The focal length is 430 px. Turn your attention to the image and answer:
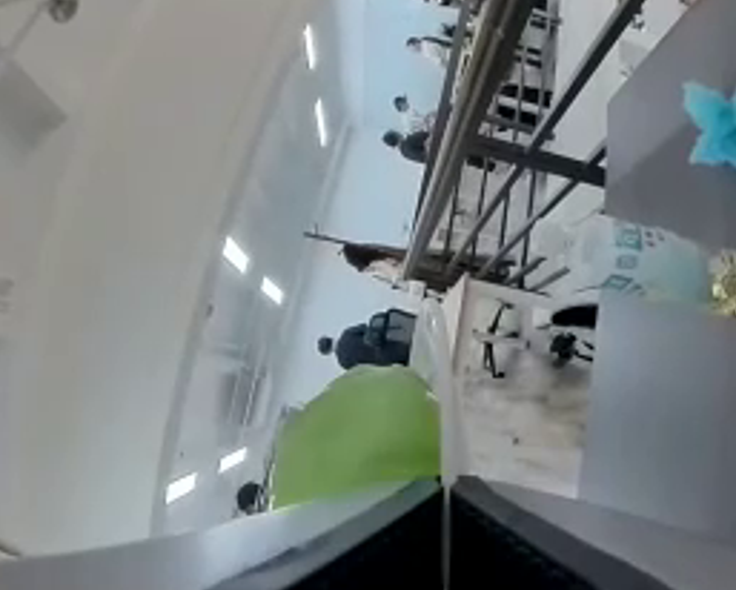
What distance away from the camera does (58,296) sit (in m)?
2.434

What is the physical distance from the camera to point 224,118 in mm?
2693

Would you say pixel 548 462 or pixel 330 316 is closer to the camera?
pixel 548 462

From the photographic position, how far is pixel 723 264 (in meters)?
0.280

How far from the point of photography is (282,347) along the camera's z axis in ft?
14.543

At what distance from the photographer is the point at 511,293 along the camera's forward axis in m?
1.762

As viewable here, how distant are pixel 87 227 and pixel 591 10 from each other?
12.004ft

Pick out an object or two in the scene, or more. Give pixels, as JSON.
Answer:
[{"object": "cabbage", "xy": [347, 431]}]

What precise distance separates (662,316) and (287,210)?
416.8 cm

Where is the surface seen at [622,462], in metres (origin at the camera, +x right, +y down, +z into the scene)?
(0.291, 0.202, 0.435)

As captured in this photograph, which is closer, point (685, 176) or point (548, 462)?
point (685, 176)

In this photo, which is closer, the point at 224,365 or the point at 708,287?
the point at 708,287

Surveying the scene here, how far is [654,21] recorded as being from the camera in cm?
234.2

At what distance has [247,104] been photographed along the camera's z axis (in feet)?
8.938

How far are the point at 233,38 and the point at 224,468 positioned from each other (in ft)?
12.867

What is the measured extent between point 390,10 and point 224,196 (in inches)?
115.30

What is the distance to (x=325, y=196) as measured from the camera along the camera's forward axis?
429.3cm

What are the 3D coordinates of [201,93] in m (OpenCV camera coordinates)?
(-1.130, -1.307, 2.686)
